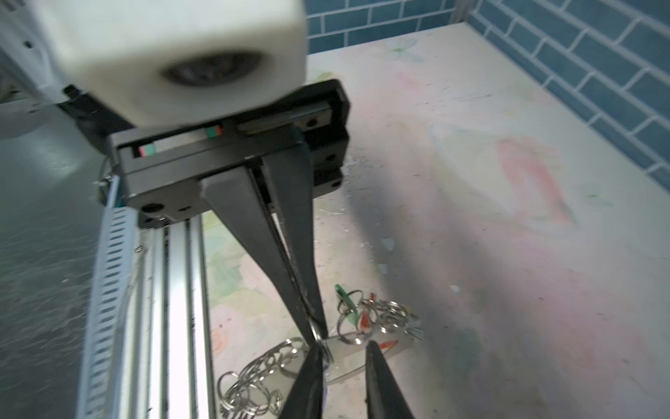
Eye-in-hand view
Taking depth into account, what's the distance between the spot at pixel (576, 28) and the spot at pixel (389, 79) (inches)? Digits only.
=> 13.9
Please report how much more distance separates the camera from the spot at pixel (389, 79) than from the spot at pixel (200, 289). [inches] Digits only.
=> 8.2
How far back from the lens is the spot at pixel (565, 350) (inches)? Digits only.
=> 10.7
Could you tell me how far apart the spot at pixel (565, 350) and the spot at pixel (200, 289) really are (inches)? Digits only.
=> 17.6
